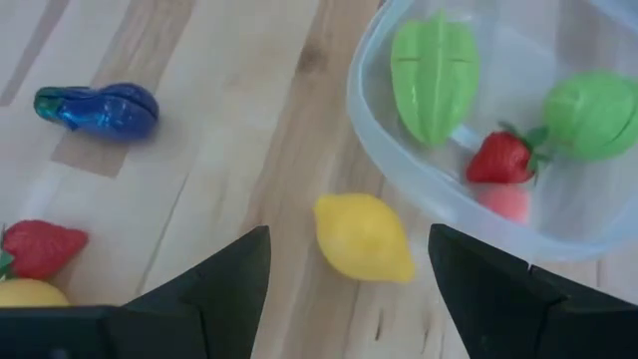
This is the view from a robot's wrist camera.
If the robot picked up the small yellow lemon, it would carry it to the red strawberry at (x=498, y=159) by moving it to the right in the frame.
Vertical direction in the photo, the small yellow lemon to the red strawberry at (x=498, y=159): up.
